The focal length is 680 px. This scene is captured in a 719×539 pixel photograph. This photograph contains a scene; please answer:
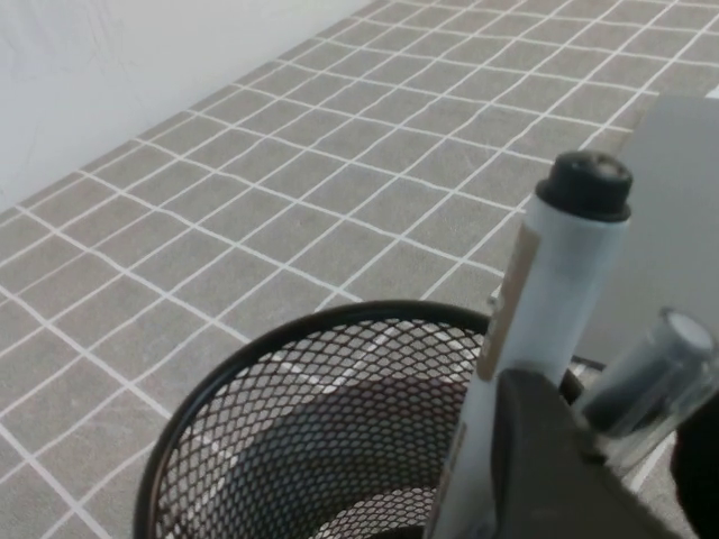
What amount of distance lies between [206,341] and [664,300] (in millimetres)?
199

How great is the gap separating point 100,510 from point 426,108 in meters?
0.312

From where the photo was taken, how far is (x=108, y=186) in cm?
45.0

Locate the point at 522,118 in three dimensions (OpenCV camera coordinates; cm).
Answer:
(10.3, -9.7, 41.5)

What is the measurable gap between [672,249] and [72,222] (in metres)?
0.336

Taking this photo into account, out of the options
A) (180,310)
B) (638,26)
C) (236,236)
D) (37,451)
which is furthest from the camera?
(638,26)

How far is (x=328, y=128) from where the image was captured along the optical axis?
1.485 ft

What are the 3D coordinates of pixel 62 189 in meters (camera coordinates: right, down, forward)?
(-0.194, -0.060, 0.459)

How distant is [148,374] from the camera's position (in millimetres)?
305

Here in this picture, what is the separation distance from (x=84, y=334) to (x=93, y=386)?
0.040 meters

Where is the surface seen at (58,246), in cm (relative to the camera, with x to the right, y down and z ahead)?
(-17.3, -1.9, 40.4)

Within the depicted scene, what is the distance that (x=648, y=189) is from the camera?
0.339 m

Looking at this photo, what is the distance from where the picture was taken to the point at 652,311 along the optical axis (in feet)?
0.911

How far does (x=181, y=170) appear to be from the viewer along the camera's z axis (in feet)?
1.470

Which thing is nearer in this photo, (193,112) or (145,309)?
(145,309)

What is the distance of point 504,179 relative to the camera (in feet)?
1.211

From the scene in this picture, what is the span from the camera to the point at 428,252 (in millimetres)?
334

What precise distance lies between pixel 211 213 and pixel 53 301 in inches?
3.85

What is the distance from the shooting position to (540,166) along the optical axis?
0.371 metres

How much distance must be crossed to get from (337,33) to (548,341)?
51.5 centimetres

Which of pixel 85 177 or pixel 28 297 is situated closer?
pixel 28 297

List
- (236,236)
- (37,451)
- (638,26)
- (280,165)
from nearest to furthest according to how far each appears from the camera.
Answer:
(37,451)
(236,236)
(280,165)
(638,26)

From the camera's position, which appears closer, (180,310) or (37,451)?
(37,451)
